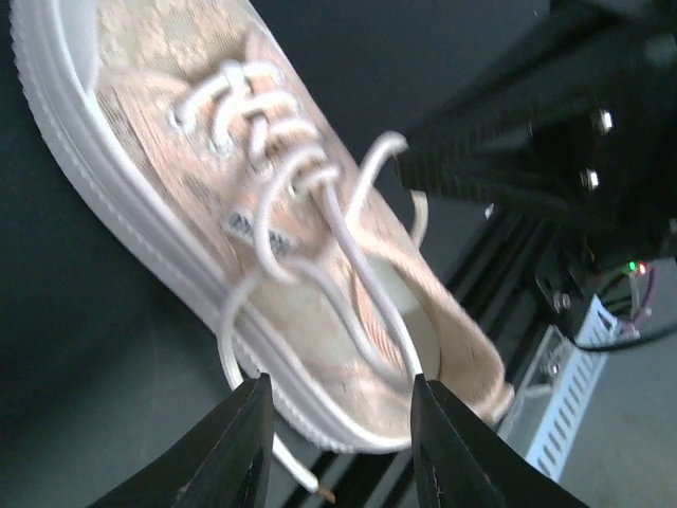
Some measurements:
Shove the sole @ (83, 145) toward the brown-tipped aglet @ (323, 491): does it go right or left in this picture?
right

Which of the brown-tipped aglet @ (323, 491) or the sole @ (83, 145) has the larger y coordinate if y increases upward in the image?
the sole

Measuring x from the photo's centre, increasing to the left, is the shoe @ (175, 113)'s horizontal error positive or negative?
positive

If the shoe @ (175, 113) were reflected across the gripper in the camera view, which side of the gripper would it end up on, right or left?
right

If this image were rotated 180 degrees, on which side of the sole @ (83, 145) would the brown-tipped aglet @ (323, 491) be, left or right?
left

